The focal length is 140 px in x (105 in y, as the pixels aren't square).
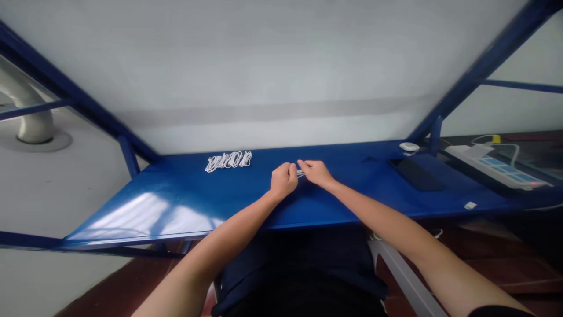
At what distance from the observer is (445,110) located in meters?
0.53

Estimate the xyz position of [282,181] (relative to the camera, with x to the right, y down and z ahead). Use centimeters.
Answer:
(-0.9, 7.6, 34.6)

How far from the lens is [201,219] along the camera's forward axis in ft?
2.57

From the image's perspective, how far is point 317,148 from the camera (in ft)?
1.99

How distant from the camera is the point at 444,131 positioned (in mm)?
886

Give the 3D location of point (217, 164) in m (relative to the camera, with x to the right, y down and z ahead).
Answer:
(-0.257, 0.028, 0.531)

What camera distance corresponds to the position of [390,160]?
53.8 centimetres

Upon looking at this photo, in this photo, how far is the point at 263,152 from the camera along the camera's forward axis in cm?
59.0

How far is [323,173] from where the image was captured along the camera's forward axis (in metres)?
0.37

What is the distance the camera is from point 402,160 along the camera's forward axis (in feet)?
1.75

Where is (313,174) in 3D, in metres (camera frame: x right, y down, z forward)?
(0.072, 0.054, 0.367)

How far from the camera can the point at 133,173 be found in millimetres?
541
